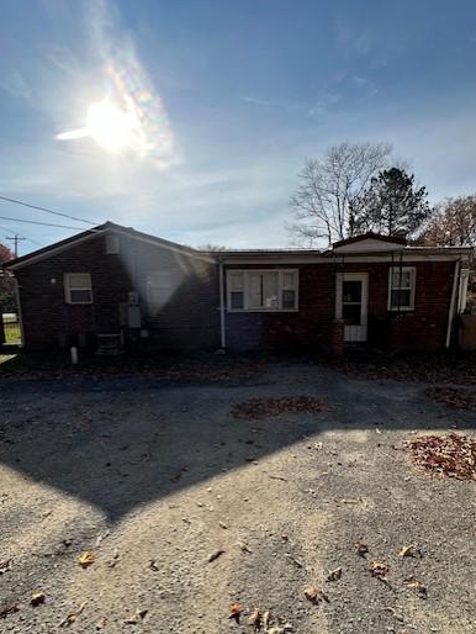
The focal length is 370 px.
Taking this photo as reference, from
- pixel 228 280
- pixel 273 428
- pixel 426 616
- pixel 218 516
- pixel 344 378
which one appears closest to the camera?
pixel 426 616

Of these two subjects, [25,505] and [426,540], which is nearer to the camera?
[426,540]

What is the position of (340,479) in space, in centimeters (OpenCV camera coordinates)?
(112, 177, 386)

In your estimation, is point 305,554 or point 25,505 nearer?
point 305,554

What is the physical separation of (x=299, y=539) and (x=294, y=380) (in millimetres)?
5530

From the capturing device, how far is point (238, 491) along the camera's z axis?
368 cm

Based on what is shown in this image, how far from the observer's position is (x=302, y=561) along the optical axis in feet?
8.65

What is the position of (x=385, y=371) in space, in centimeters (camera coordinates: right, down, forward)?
(369, 140, 903)

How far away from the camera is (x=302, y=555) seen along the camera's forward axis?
106 inches

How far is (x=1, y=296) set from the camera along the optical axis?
114 feet

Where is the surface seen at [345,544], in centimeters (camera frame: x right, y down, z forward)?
(87, 184, 281)

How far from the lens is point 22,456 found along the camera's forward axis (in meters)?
4.72

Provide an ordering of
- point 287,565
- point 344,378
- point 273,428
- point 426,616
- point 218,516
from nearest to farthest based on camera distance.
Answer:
1. point 426,616
2. point 287,565
3. point 218,516
4. point 273,428
5. point 344,378

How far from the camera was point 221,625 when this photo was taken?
2110mm

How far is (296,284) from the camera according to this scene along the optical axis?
1174 cm

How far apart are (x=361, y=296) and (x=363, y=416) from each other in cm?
640

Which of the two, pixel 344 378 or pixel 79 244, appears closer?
pixel 344 378

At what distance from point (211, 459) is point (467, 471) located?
117 inches

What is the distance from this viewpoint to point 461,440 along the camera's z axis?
4788 millimetres

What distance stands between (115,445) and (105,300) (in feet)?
27.9

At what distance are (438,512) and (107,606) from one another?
2.84 metres

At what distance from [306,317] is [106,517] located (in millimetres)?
9292

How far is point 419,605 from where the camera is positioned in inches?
86.9
